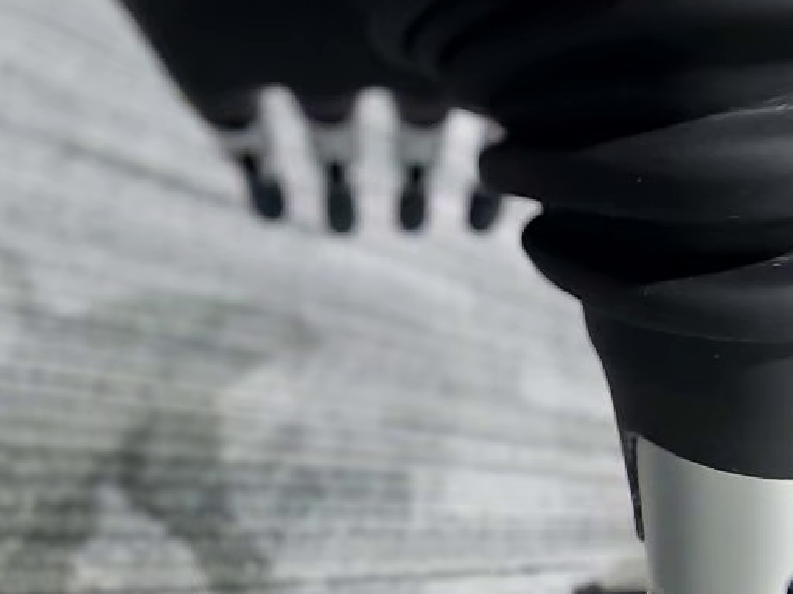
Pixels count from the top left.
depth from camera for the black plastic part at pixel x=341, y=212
17.6 centimeters

